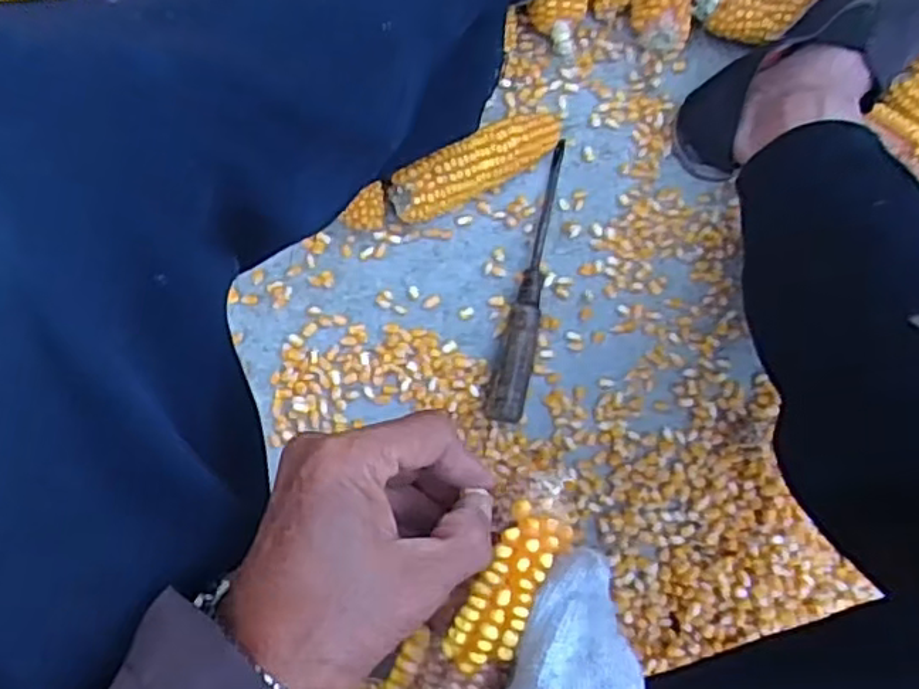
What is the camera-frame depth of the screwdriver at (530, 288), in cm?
62.8
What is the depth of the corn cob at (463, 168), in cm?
63.5
